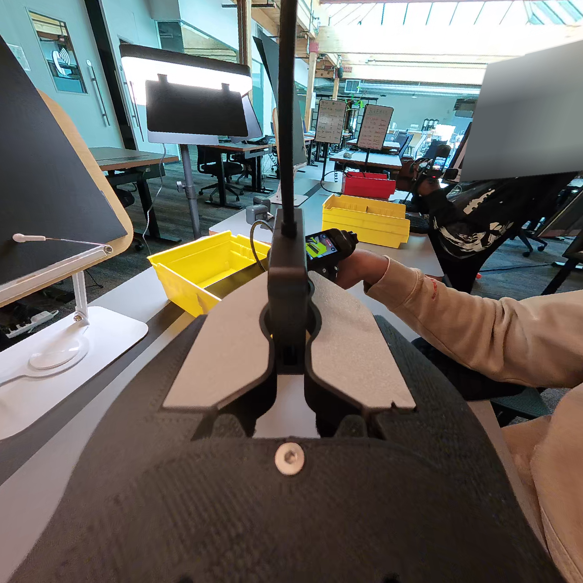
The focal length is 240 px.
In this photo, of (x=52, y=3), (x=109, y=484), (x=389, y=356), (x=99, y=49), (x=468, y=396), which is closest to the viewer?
(x=109, y=484)

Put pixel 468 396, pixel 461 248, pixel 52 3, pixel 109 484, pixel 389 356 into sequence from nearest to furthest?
1. pixel 109 484
2. pixel 389 356
3. pixel 468 396
4. pixel 461 248
5. pixel 52 3

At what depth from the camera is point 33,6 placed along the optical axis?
3102 millimetres

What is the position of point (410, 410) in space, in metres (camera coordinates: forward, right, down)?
(0.063, 0.031, 0.031)

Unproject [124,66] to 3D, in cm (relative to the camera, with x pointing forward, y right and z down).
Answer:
(37.8, -25.7, -34.8)

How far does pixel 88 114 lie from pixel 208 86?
532.4 cm

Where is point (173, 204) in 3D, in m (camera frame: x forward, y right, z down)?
(3.384, -1.636, -1.204)

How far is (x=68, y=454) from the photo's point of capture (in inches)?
11.32

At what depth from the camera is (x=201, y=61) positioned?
1.308 ft

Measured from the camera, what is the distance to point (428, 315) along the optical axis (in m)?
0.393

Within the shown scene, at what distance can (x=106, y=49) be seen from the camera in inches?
152.73

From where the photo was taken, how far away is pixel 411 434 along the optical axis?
2.28 inches

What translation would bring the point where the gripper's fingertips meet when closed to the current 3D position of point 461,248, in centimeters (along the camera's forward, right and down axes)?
(76.1, 63.0, -15.1)

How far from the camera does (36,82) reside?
3.300 metres

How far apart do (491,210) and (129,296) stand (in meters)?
1.144

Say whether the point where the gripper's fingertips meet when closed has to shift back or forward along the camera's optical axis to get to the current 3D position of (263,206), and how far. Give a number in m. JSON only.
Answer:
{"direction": "forward", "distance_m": 0.764}

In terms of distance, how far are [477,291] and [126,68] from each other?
2485 millimetres

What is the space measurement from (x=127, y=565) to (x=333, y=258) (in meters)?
0.307

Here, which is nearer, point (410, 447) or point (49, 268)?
point (410, 447)

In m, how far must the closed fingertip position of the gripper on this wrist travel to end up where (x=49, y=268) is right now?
0.352

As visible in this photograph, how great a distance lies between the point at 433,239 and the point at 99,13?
5880mm

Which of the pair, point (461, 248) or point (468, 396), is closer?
point (468, 396)

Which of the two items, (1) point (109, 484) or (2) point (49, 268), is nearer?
(1) point (109, 484)

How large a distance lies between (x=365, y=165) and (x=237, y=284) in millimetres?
2528

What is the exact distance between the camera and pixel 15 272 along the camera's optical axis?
289 millimetres

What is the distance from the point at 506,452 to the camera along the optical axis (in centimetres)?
32.2

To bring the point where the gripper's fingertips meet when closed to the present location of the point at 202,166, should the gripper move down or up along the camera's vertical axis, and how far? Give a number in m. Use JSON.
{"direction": "up", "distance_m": 1.754}
